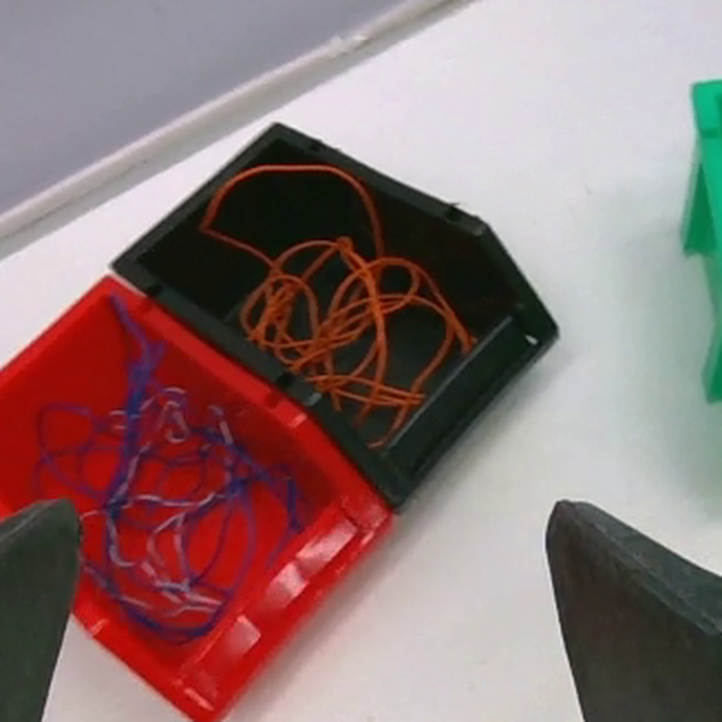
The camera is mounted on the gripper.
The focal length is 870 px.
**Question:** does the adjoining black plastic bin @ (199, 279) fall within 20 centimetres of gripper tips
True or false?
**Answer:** False.

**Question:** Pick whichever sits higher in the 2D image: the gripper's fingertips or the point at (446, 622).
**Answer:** The gripper's fingertips.

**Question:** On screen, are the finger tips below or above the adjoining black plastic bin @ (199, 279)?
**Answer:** Below.

